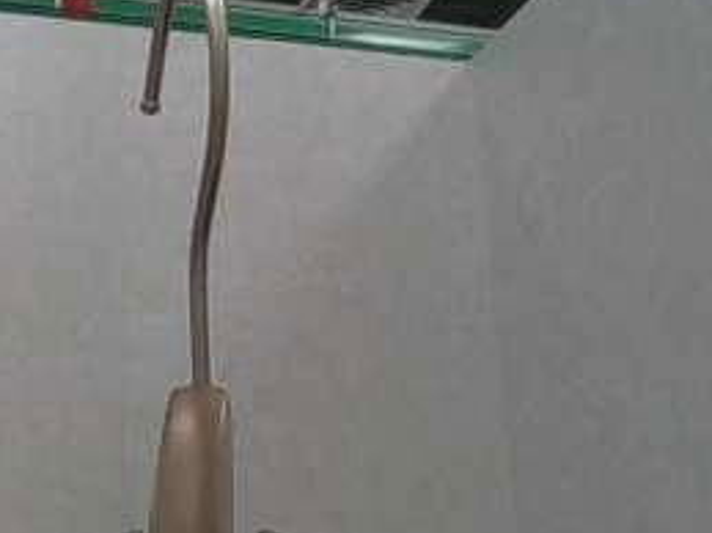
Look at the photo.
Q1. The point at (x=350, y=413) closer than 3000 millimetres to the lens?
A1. yes

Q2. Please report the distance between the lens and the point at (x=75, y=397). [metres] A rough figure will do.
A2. It's about 1.53 metres away.

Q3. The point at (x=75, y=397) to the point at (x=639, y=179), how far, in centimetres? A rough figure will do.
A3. Best guess: 84 centimetres.

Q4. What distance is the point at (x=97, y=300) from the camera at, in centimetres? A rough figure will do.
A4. About 158 centimetres.

